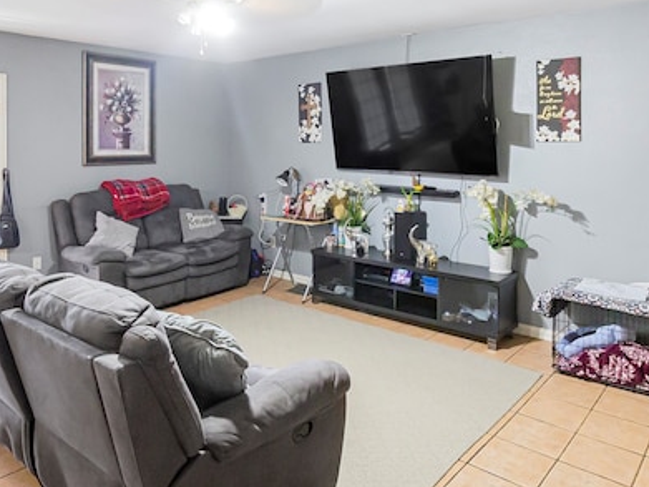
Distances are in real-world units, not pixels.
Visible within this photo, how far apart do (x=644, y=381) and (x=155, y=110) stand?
4850 mm

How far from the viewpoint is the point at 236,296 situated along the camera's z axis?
5.42 metres

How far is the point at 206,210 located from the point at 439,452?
384 centimetres

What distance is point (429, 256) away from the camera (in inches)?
181

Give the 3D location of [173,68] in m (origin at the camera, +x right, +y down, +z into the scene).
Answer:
(-1.59, -1.84, 5.87)

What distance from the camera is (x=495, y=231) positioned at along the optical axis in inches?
170

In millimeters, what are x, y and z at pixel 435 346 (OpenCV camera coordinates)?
(806, 745, 4131)

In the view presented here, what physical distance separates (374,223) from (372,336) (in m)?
1.30

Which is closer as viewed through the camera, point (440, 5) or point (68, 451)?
point (68, 451)

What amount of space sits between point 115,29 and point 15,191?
63.9 inches

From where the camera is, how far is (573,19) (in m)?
3.89

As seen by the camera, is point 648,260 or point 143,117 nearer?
point 648,260

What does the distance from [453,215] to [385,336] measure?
1179 millimetres

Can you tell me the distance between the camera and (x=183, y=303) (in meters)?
5.20

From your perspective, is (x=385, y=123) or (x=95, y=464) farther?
(x=385, y=123)

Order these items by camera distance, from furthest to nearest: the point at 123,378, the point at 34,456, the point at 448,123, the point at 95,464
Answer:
the point at 448,123, the point at 34,456, the point at 95,464, the point at 123,378

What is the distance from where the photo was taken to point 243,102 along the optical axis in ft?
20.5

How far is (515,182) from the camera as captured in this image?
4300 mm

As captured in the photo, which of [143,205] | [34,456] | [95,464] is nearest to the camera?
[95,464]

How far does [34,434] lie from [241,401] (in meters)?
1.00

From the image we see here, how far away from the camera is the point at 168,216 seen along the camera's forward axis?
5.58 metres

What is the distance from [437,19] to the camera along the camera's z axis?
4124mm

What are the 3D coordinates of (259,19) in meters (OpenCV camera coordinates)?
(-0.47, -1.63, 4.05)
